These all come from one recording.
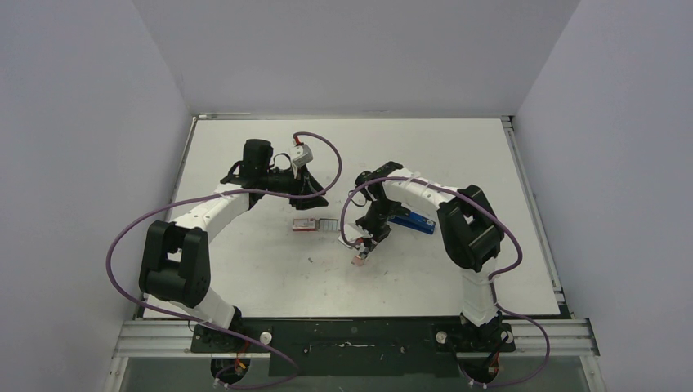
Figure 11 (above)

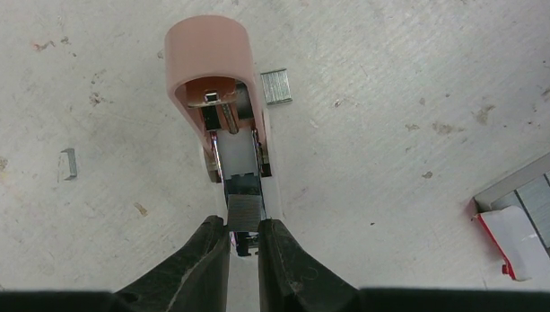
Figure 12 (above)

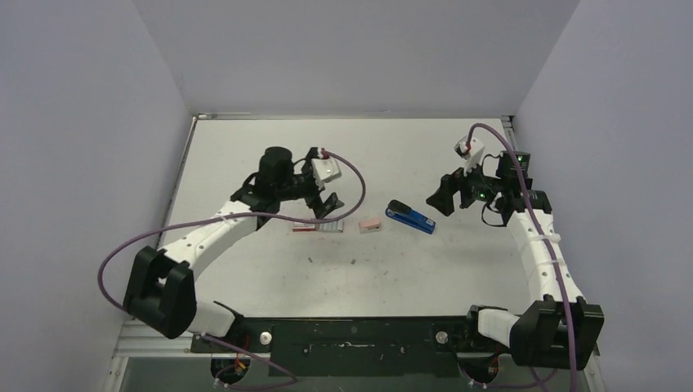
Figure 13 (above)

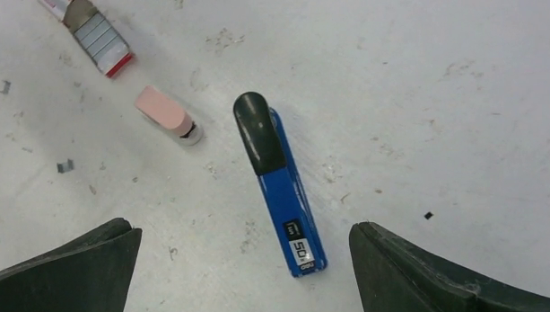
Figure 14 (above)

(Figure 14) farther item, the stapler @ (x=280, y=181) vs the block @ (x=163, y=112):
The block
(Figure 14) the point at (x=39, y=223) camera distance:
362 millimetres
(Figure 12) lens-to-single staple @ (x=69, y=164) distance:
166 millimetres
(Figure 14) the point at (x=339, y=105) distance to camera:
354 millimetres
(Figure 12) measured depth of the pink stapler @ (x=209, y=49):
88 millimetres
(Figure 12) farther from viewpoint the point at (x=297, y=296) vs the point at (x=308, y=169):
The point at (x=308, y=169)
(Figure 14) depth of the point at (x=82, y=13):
401 millimetres
